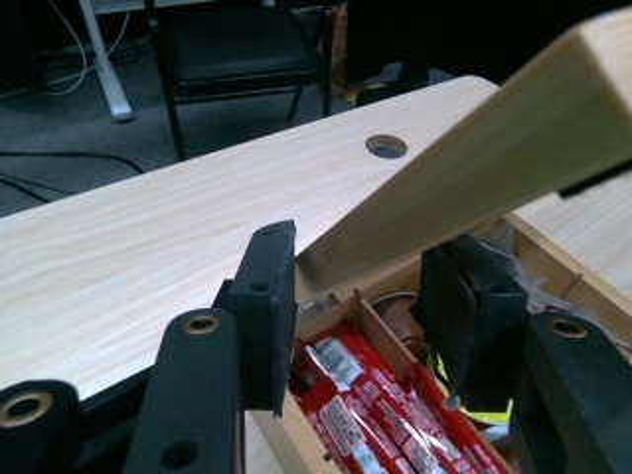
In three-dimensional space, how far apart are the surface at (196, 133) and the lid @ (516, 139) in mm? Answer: 1629
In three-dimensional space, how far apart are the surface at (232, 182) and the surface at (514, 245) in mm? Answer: 273
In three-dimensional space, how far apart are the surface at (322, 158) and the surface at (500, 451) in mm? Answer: 331
